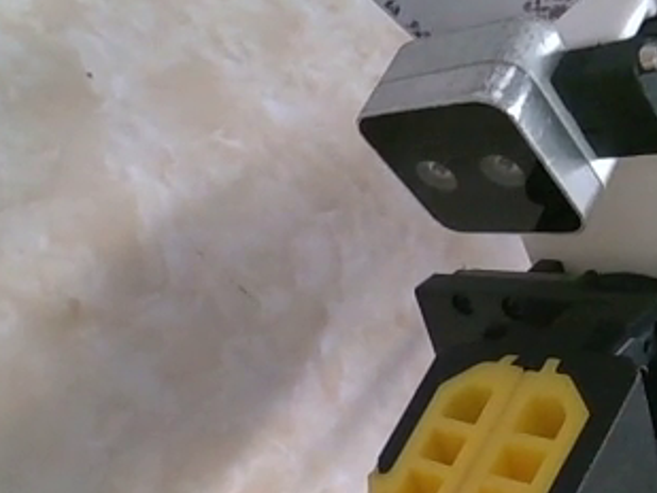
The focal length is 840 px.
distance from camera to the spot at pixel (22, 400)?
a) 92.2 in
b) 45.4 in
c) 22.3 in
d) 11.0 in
d)
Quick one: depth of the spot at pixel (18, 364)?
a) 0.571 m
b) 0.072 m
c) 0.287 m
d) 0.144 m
c)
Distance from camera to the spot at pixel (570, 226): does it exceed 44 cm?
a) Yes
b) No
b)
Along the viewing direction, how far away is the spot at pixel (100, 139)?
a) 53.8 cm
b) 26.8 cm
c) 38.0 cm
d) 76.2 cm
c)
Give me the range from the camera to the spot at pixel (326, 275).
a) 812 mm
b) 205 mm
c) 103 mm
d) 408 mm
d)
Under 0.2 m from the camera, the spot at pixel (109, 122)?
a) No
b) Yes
a)
